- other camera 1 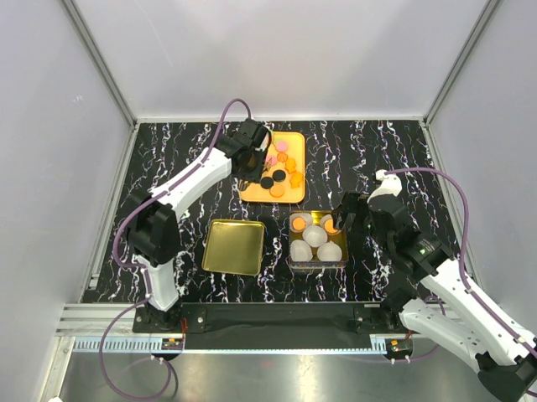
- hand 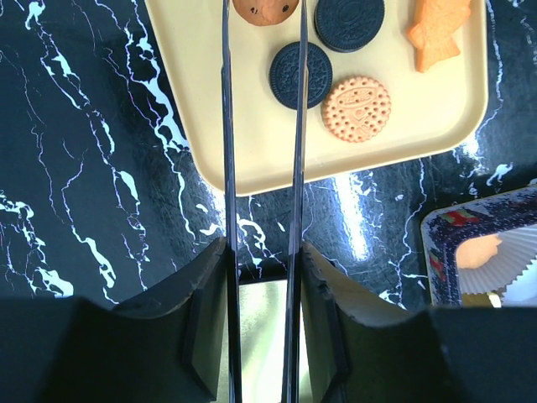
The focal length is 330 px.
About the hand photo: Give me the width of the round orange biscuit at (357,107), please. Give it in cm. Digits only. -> 4.8
